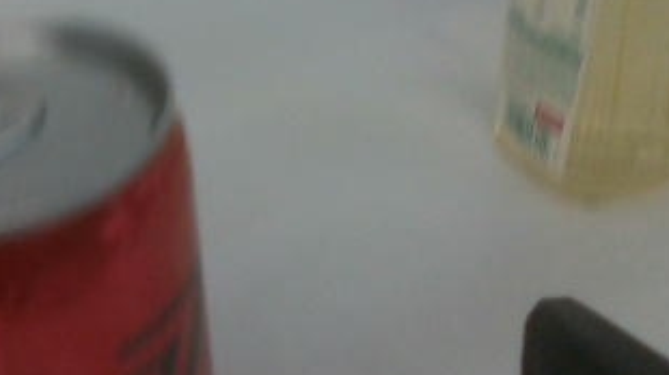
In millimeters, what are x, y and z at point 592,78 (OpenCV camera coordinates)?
(82, -35, 327)

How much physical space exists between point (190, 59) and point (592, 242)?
205 mm

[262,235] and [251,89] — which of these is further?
[251,89]

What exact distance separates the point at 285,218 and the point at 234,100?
0.088 metres

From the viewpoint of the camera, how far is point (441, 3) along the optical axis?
50.3cm

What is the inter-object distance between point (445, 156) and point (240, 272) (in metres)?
0.104

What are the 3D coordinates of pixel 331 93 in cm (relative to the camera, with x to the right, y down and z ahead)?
(-0.1, -4.1, 43.1)

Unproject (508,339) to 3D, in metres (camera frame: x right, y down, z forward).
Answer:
(0.052, 0.046, 0.314)

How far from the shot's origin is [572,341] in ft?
0.360

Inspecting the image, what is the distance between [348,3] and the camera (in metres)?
0.509

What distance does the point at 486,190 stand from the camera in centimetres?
37.8

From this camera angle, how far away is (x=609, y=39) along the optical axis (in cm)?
31.9

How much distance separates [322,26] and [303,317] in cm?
20.6

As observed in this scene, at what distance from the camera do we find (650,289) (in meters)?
0.334

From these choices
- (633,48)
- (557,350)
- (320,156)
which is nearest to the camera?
(557,350)

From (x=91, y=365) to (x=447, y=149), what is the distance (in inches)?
9.40

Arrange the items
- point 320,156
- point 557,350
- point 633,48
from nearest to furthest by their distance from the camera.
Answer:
point 557,350
point 633,48
point 320,156

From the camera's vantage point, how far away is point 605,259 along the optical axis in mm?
348

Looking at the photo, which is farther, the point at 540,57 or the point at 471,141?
the point at 471,141

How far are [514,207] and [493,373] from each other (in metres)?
0.085

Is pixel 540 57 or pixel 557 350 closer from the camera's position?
pixel 557 350

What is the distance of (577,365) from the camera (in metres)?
0.108

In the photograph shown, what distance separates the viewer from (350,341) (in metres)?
0.310
